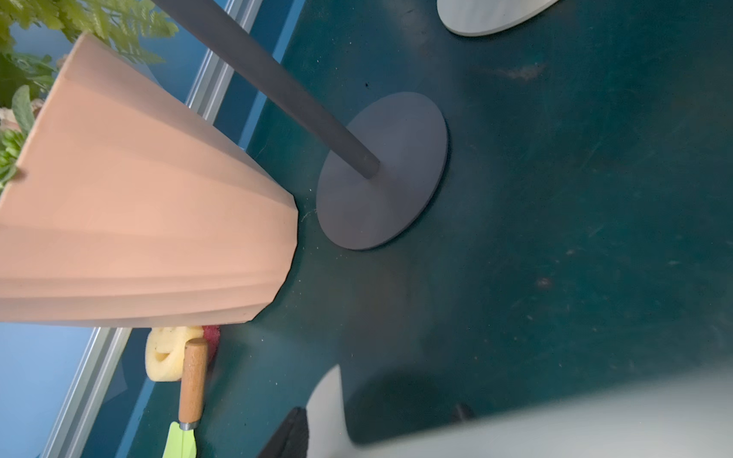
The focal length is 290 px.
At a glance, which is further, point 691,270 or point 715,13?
point 715,13

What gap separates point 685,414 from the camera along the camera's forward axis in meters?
0.103

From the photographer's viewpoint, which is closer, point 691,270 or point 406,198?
point 691,270

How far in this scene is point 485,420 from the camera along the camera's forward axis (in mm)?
143

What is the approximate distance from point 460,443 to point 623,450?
0.288 feet

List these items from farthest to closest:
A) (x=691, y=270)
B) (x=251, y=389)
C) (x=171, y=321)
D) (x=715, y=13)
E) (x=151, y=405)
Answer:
(x=151, y=405), (x=251, y=389), (x=171, y=321), (x=715, y=13), (x=691, y=270)

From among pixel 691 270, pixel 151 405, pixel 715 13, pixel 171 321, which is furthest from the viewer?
pixel 151 405

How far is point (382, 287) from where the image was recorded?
8.21 inches

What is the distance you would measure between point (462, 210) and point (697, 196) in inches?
4.19

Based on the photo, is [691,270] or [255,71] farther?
[255,71]

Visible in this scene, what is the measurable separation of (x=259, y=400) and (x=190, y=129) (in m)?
0.211

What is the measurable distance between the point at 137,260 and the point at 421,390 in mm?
187

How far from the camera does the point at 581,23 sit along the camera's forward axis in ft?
0.599

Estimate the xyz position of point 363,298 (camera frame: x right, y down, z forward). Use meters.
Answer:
(-0.002, 0.050, 0.216)

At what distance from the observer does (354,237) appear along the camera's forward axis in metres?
0.236

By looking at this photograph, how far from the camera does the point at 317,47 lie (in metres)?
0.392

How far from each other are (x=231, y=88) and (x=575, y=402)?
468 millimetres

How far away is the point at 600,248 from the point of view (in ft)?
0.452

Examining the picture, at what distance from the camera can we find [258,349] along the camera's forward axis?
272 mm

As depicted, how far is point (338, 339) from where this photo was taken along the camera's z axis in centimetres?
21.8

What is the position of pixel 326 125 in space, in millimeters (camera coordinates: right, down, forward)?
(-26, -63, 194)

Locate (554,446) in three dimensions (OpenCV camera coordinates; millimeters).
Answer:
(86, 93, 123)
